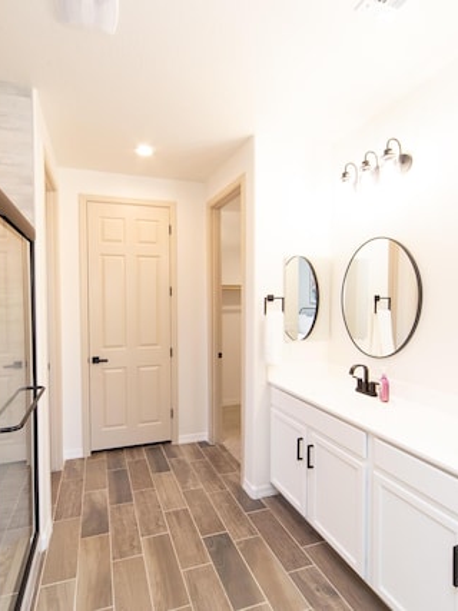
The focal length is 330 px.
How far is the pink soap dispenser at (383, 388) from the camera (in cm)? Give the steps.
Edges: (384, 374), (384, 402)
Actual span ≈ 16.4 cm
Span in pixels = 402 - 374 = 28 px
Distance = focal length · actual span / span in pixels = 330 · 16.4 / 28 = 193.3 cm
